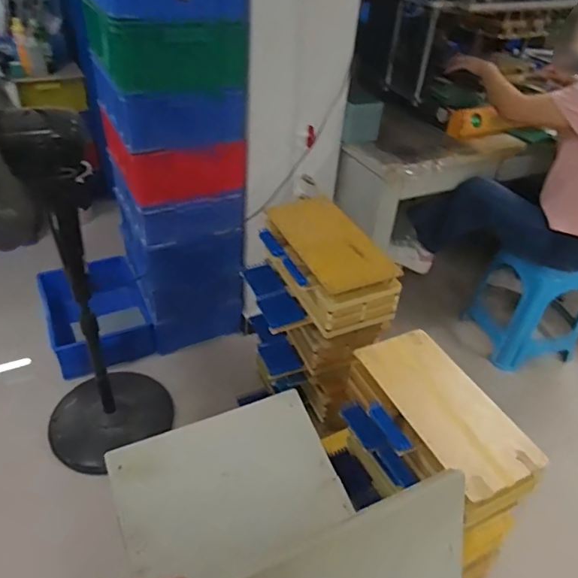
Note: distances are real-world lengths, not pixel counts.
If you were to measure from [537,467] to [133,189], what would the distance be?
4.155 ft

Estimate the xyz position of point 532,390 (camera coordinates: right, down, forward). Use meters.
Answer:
(0.987, 0.412, 2.007)

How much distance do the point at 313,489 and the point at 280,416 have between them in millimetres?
156

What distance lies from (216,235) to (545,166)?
1.156 m

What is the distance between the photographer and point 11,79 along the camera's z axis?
2146 mm

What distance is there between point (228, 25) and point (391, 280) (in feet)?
2.597

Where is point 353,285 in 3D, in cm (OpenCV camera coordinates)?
(14.5, -0.8, 110.8)

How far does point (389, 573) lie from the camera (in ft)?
1.951

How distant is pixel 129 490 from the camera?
0.903 m

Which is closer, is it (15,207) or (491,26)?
(15,207)

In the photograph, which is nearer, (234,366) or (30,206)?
(30,206)

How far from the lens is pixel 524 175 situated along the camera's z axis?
5.730 ft

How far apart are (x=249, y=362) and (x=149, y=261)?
0.519 meters

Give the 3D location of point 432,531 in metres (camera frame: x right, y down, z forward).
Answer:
(0.179, 0.303, 0.613)

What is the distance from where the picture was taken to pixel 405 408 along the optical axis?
1.007m

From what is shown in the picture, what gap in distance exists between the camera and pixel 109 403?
1523mm

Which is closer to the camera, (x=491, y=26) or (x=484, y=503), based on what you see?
(x=484, y=503)

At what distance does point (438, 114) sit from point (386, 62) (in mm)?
304

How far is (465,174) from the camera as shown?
1.616 m

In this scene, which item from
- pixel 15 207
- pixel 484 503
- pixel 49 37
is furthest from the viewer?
pixel 49 37

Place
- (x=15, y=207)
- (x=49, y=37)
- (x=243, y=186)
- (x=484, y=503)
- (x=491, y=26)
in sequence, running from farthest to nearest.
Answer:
1. (x=49, y=37)
2. (x=491, y=26)
3. (x=243, y=186)
4. (x=15, y=207)
5. (x=484, y=503)

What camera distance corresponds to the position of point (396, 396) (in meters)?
1.025

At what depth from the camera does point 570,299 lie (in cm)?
219.5
